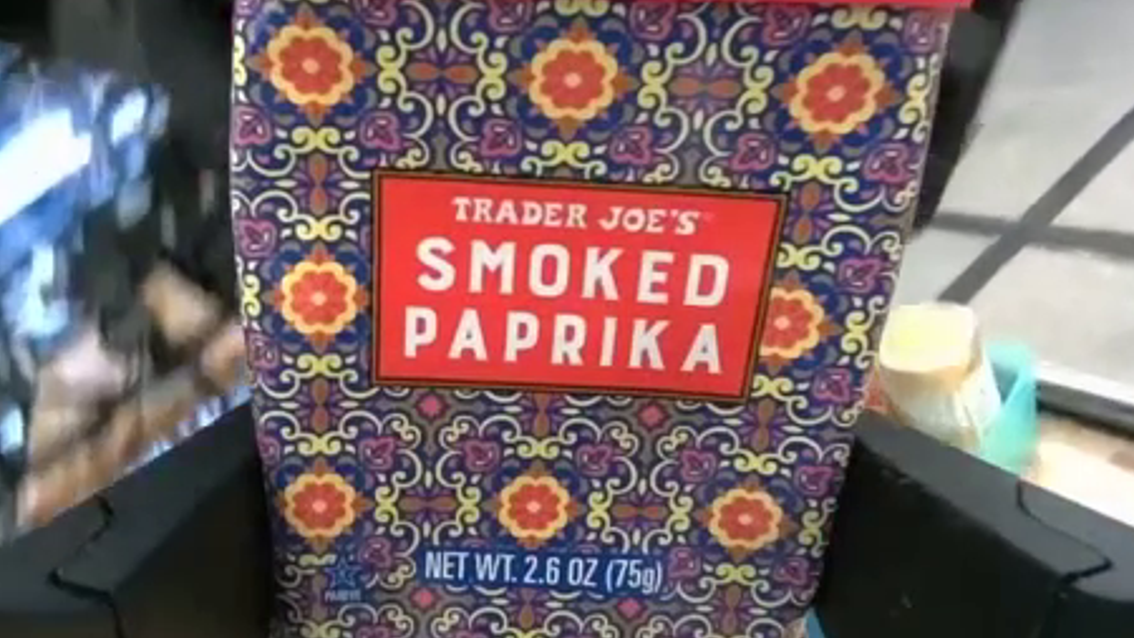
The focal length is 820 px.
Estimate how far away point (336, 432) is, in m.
0.079
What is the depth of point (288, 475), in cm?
8.1
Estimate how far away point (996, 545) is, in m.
0.069
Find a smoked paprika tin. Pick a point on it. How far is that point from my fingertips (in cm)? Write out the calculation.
Where the fingertips would meet: pixel (551, 428), depth ≈ 10.9 cm
Smoked paprika tin: pixel (585, 92), depth ≈ 6.7 cm
Ahead = object depth - fingertip depth = 6.7 - 10.9 = -4.2 cm
Right of the fingertips ≈ -0.1 cm
Down from the fingertips ≈ -3.5 cm
Total distance = sqrt(ahead^2 + right^2 + down^2) = sqrt((-4.2)^2 + (-0.1)^2 + (-3.5)^2) = 5.5 cm
